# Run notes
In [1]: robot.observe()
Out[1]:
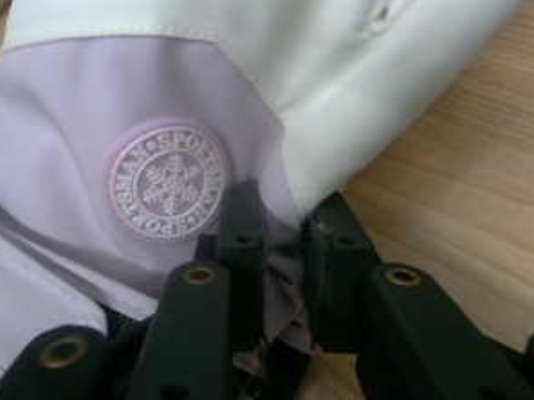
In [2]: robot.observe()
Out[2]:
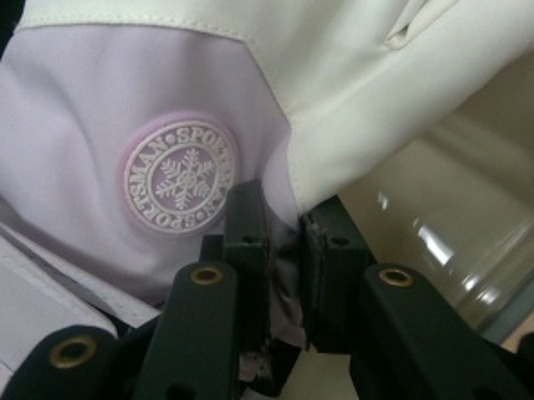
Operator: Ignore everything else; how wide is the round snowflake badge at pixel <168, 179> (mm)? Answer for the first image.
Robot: 26 millimetres.
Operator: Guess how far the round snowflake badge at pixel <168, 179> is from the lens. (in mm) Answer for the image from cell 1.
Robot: 88 millimetres.
